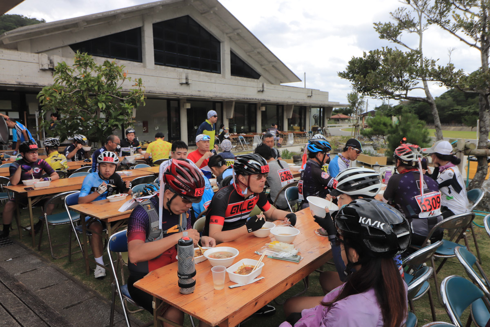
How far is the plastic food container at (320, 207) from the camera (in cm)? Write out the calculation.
Endpoints: (306, 197), (337, 210)
True span ≈ 32.0 cm
Apparent span = √((337 − 306)² + (210 − 197)²) = 34 px
Focal length ≈ 300 px
Depth = focal length × true span / apparent span = 300 × 32.0 / 34 = 282.4 cm
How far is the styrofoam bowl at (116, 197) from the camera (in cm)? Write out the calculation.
Endpoints: (107, 198), (128, 194)
True span ≈ 30.6 cm
Apparent span = √((128 − 107)² + (198 − 194)²) = 21 px
Depth = focal length × true span / apparent span = 300 × 30.6 / 21 = 437.1 cm
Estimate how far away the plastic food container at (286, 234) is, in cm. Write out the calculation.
Endpoints: (270, 229), (297, 235)
True span ≈ 24.4 cm
Apparent span = √((297 − 270)² + (235 − 229)²) = 28 px
Depth = focal length × true span / apparent span = 300 × 24.4 / 28 = 261.4 cm
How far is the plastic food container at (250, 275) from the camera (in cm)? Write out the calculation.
Endpoints: (231, 281), (263, 262)
True span ≈ 23.7 cm
Apparent span = √((263 − 231)² + (281 − 262)²) = 37 px
Depth = focal length × true span / apparent span = 300 × 23.7 / 37 = 192.2 cm
